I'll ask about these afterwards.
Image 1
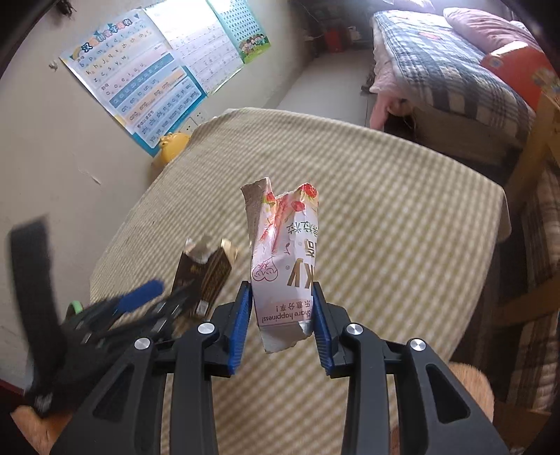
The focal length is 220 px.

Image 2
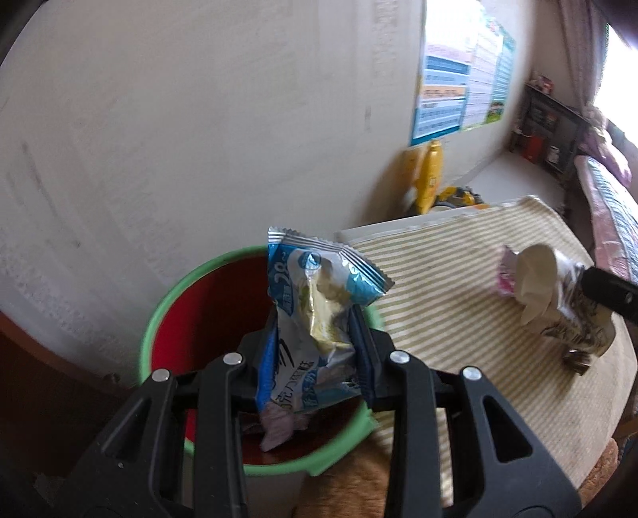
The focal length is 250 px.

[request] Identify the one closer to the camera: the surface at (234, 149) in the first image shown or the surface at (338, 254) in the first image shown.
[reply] the surface at (338, 254) in the first image shown
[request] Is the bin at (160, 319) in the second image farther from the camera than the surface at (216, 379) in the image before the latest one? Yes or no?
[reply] yes
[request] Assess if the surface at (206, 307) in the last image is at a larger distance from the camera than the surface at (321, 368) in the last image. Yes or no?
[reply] yes
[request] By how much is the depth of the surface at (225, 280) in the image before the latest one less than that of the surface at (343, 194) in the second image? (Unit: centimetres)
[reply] 37.8 cm
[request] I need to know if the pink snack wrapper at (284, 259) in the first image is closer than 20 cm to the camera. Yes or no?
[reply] yes
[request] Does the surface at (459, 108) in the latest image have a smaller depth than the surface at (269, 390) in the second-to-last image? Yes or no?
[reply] no
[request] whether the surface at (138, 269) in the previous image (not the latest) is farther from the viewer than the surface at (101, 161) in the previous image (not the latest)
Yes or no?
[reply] no
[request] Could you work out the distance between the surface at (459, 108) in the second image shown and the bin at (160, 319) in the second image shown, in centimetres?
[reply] around 105.2 cm
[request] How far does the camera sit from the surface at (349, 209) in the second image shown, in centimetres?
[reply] around 64.6 cm
